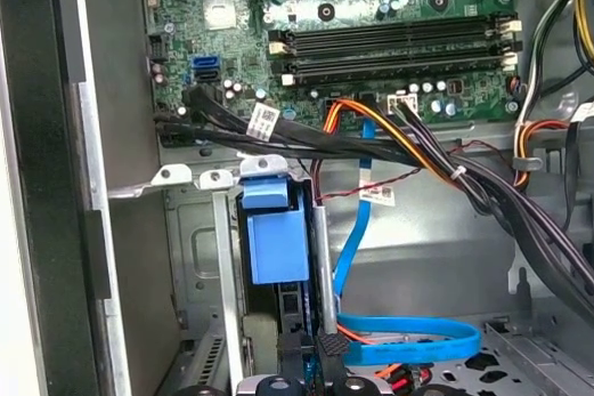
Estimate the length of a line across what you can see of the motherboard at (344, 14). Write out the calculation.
Real size ≈ 24.1 cm
Edge pixels: (146, 14), (514, 14)
Apparent size = 514 - 146 = 368 px
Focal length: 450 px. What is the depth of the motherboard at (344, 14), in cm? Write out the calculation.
Depth = focal length × real size / apparent size = 450 × 24.1 / 368 = 29.5 cm
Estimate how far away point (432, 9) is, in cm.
29.8
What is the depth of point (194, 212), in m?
0.323
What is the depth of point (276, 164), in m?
0.164
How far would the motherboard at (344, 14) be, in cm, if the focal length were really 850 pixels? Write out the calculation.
Depth = focal length × real size / apparent size = 850 × 24.1 / 368 = 55.7 cm
